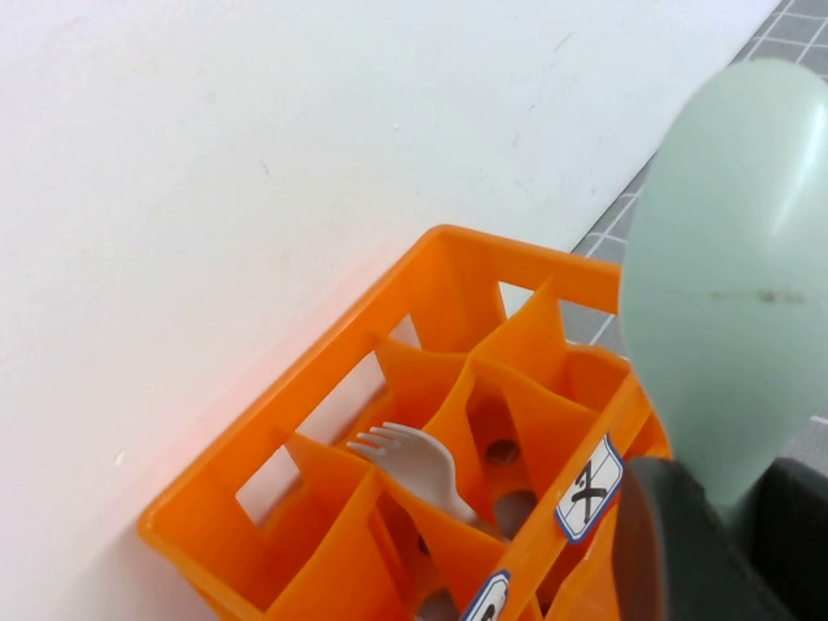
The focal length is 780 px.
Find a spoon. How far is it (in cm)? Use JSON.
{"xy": [722, 316], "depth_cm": 10.4}
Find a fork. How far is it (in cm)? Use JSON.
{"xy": [409, 456], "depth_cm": 30.4}
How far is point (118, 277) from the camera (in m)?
0.287
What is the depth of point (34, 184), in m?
0.256
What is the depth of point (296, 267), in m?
0.353
